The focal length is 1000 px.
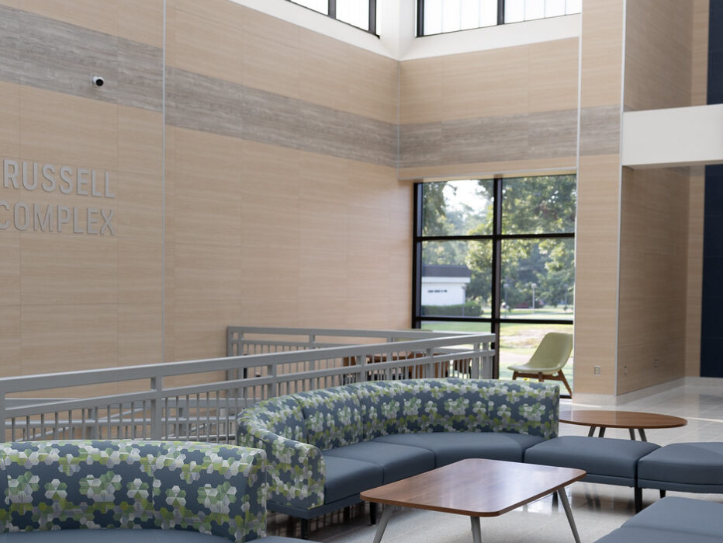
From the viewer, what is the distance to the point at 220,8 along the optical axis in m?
12.1

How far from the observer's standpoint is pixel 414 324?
16.4 m

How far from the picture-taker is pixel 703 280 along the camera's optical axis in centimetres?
1625

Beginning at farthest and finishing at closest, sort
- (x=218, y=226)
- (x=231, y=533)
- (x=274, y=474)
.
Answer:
(x=218, y=226)
(x=274, y=474)
(x=231, y=533)

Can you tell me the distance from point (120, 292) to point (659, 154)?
285 inches

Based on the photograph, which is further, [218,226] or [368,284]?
[368,284]

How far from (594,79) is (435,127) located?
2679 millimetres

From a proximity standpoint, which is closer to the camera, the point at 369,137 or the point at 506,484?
the point at 506,484

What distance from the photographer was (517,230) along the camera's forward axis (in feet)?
52.2

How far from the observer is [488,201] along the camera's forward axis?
1608 cm

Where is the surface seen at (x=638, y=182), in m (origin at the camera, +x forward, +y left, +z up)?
(14.26, -3.61, 1.16)

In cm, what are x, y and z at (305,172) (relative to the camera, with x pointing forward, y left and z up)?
(1372, 78, 132)

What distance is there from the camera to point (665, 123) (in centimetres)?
1352

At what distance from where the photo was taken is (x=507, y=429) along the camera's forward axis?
26.6 feet

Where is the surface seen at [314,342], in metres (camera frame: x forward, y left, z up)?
(12.02, 0.57, -0.84)

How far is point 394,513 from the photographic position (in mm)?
7121

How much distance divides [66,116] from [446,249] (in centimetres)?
805

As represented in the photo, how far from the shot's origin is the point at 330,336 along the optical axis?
44.3 feet

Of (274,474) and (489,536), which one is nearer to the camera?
(274,474)

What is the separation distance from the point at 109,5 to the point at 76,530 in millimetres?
7018

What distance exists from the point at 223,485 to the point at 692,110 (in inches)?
407

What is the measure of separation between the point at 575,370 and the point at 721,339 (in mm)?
3408

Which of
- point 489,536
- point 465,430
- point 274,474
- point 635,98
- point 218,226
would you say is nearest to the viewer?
point 274,474
